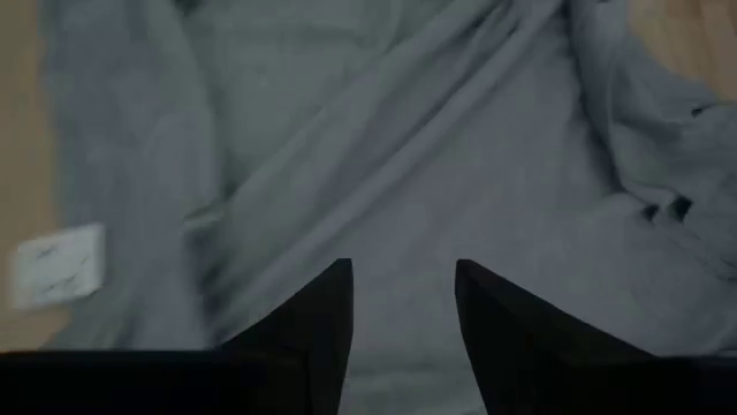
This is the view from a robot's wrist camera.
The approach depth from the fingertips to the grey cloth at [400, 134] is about 0.13 m.
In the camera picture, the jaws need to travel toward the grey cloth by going up.
